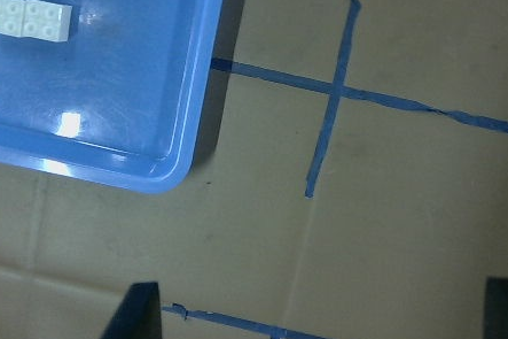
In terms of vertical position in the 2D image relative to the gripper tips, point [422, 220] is further up.
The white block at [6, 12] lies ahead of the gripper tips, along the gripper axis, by 312 millimeters.
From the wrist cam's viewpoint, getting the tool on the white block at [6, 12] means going up.
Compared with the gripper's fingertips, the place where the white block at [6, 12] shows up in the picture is higher.
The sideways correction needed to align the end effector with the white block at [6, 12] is 249 millimeters left.
